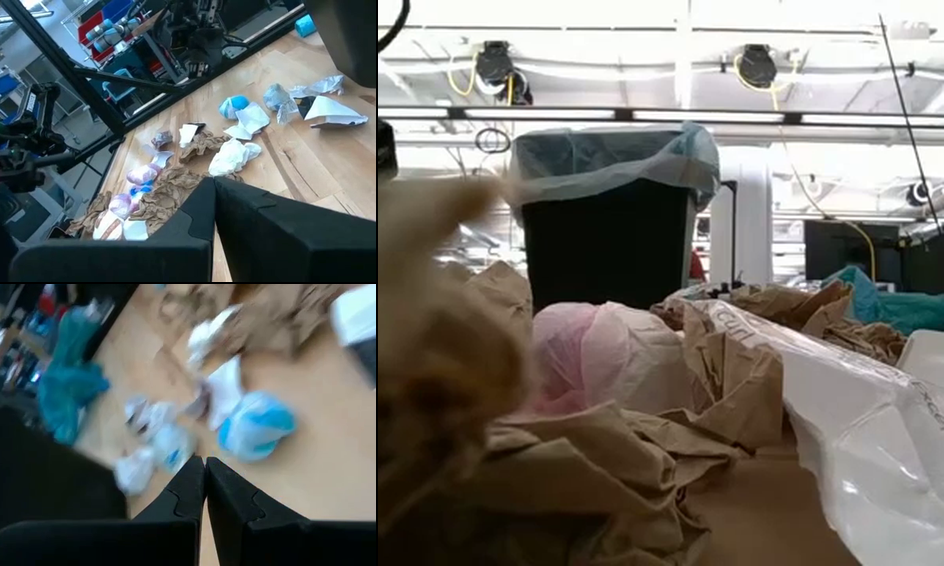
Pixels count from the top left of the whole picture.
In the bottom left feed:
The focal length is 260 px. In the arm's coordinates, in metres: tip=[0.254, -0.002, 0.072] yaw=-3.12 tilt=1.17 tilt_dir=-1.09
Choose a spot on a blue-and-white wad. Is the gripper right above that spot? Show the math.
Blue-and-white wad: pixel (255, 425)
Where the gripper would land: (301, 512)
Error right in the picture ≈ -0.001 m
Error up in the picture ≈ 0.049 m
Picture right, in the arm's axes = (cos(yaw), sin(yaw)) = (cos(-3.12), sin(-3.12)) = (-1.000, -0.022)
Picture up, in the arm's axes = (-sin(yaw), cos(yaw)) = (0.022, -1.000)
Move = error right × picture right + error up × picture up = -0.001 × (-1.000, -0.022) + 0.049 × (0.022, -1.000) = (0.002, -0.049) m
Goal = tip + move = (0.254, -0.002) + (0.002, -0.049) = (0.256, -0.051) m
Distance to move = √(0.002² + (-0.049)²) = 0.049 m
Lined up (within 0.02 m)? 0.049 ≥ 0.02, so no
